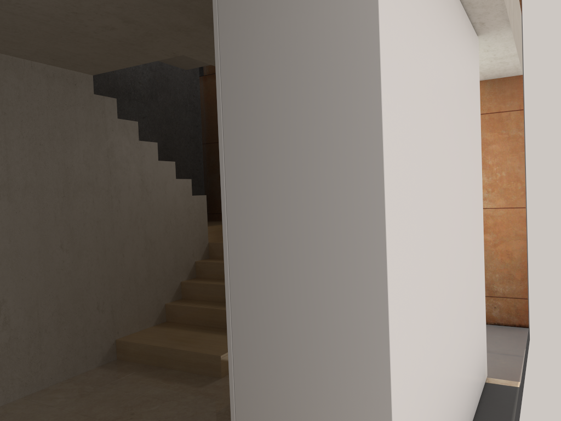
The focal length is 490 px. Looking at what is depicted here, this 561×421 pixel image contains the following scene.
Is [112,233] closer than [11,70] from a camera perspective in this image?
No

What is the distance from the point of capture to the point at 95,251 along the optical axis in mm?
4159

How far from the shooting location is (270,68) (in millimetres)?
1619

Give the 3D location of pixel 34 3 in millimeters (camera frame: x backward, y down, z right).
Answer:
(-2631, -1120, -1331)

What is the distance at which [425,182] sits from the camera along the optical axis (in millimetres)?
1932

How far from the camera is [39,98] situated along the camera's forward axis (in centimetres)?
373

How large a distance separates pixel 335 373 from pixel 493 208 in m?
4.02

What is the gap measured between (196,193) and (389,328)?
5.39m

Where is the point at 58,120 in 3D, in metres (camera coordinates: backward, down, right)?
(-3.88, -0.72, -1.77)

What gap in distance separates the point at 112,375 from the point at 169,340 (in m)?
0.54

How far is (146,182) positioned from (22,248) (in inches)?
54.4

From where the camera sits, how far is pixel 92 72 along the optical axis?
4.08m

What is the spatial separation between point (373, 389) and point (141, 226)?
11.6 ft

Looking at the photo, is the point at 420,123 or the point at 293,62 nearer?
the point at 293,62

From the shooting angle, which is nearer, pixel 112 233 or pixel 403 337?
pixel 403 337

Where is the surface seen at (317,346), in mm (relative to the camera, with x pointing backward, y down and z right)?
(-1584, 442, 121)

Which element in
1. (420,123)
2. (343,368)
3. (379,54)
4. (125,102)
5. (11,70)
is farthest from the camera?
(125,102)

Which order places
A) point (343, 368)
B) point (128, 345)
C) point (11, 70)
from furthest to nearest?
point (128, 345), point (11, 70), point (343, 368)

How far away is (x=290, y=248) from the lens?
161cm

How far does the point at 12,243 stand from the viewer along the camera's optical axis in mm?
3523

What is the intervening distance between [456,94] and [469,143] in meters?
0.51

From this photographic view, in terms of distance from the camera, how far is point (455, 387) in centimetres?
242

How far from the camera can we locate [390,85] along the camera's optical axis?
1.52 meters
